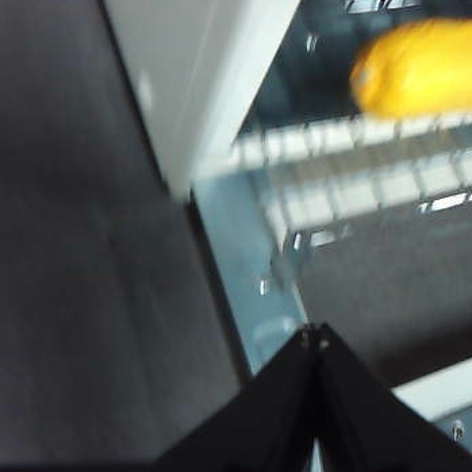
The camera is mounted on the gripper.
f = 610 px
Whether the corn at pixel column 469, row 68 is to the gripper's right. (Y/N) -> Y.
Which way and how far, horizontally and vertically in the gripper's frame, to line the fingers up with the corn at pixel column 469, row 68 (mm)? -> right by 66, then up by 40
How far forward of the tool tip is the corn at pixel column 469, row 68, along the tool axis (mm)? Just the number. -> 168
